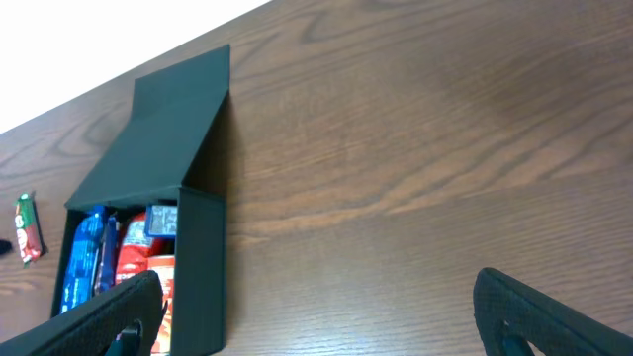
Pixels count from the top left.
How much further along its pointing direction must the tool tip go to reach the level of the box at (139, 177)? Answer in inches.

11.2

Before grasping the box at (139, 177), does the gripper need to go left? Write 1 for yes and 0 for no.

1

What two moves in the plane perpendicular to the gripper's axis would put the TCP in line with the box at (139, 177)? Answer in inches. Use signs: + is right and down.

(-8.5, 3.7)

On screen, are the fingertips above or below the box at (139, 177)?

below

